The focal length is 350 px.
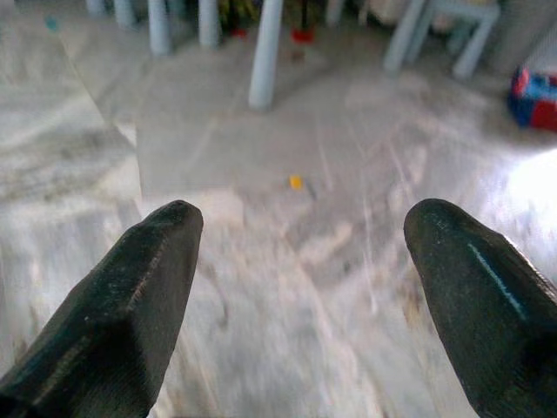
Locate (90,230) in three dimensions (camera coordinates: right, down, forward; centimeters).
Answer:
(-45.7, 6.4, 87.0)

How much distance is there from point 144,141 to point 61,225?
342 millimetres

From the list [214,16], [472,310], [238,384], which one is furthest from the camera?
[214,16]

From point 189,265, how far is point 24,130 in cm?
120.7

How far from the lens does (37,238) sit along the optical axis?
0.84m

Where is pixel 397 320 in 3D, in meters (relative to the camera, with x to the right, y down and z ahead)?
(0.283, 0.274, 0.841)

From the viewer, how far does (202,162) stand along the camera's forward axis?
105.2 centimetres

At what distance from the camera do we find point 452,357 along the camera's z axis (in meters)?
0.08

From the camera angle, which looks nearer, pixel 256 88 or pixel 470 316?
pixel 470 316

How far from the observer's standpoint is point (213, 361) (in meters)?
0.73

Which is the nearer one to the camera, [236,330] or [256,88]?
[236,330]

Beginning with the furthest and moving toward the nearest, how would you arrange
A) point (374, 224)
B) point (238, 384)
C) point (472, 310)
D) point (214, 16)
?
point (214, 16) → point (374, 224) → point (238, 384) → point (472, 310)

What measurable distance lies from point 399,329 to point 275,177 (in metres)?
0.52

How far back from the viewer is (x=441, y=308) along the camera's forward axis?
0.08 metres

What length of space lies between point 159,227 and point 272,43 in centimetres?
109.9

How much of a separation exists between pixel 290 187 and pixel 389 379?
0.55m

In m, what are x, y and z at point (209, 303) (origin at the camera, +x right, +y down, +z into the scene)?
(-0.154, 0.223, 0.801)

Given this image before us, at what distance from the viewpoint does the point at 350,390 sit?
73.2 centimetres

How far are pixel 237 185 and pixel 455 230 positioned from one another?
3.122 ft

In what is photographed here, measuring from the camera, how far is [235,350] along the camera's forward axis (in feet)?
2.45

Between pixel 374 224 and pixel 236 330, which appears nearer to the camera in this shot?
pixel 236 330

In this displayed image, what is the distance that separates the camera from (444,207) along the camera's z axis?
0.09m

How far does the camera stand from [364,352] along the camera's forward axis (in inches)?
30.87
